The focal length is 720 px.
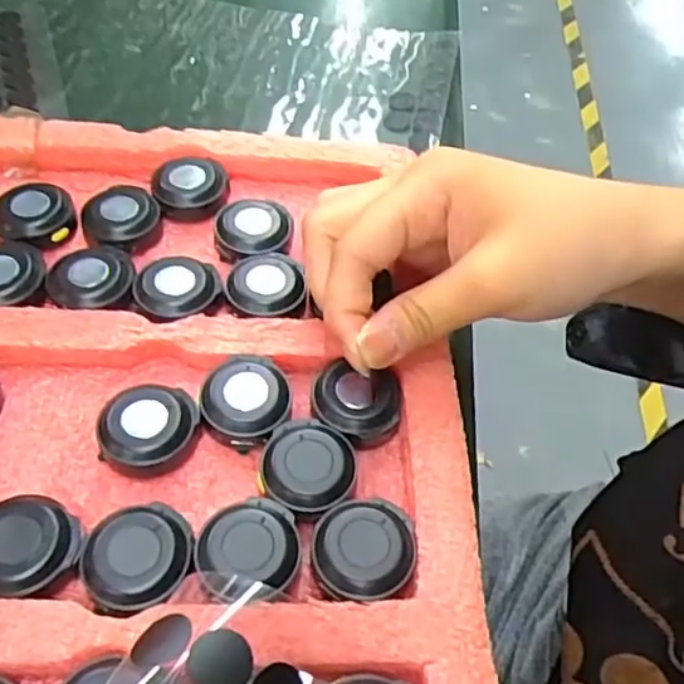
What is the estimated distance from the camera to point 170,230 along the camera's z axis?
28.9 cm

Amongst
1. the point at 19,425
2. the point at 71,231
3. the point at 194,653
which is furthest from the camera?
the point at 71,231

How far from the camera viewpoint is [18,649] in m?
0.181

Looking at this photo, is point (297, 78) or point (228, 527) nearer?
point (228, 527)

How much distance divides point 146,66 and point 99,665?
1.008 ft

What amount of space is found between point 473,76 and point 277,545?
1701mm

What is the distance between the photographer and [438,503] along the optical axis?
8.35 inches

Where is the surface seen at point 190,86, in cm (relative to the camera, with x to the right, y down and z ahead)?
(-7.9, -13.3, 37.5)

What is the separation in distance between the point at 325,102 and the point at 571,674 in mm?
280

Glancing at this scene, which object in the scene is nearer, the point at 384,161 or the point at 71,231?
the point at 71,231

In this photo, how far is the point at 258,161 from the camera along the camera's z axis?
302 mm

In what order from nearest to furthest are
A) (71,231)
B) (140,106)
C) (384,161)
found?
(71,231)
(384,161)
(140,106)

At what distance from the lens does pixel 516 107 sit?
1.708m

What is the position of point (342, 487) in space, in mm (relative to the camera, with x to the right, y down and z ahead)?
(0, 44, 217)

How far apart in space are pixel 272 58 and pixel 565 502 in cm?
30.7

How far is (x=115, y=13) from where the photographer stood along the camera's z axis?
16.24 inches

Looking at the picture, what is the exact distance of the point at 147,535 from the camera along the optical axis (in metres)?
0.199

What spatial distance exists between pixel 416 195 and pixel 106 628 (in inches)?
5.78

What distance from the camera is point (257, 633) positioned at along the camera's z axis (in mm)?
189

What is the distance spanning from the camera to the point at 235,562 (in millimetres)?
198

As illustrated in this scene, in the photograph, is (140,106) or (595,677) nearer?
(595,677)

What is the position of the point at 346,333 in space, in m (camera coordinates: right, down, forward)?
(0.001, -0.002, 0.219)

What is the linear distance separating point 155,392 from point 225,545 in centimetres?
5.5
